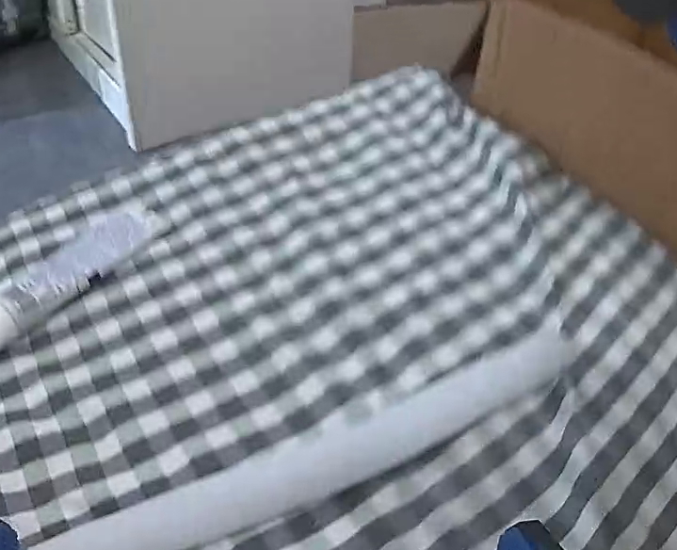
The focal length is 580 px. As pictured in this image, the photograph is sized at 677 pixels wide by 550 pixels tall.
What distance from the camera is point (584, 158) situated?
329 millimetres

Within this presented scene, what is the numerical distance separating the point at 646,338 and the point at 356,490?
0.164 metres

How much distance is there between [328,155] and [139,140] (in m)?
1.096

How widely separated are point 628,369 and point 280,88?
1334 mm

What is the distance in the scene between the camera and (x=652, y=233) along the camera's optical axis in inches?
11.97

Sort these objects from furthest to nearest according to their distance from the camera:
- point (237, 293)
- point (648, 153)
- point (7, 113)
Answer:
point (7, 113) > point (648, 153) > point (237, 293)

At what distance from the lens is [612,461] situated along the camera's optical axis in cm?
20.6

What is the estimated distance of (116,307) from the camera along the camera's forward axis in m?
0.253

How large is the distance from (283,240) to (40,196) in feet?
3.641

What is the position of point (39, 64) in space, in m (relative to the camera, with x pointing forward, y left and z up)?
(1.778, 1.024, 0.790)

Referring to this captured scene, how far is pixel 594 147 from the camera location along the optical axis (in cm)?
32.0

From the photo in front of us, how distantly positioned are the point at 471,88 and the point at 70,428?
34.0 cm

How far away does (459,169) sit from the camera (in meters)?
0.344

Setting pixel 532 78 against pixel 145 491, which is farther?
pixel 532 78

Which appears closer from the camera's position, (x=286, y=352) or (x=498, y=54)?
(x=286, y=352)

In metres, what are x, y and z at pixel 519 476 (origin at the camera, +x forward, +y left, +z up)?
(0.203, -0.070, -0.073)

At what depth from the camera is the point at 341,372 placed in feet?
0.765

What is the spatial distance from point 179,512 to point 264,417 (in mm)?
52

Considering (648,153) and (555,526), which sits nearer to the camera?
(555,526)

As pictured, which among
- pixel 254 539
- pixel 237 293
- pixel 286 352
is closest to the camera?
pixel 254 539

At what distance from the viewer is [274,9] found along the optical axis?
50.32 inches

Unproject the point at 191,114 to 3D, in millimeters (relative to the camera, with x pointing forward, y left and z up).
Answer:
(1340, 343, 396)

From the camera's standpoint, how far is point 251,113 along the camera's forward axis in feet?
4.715
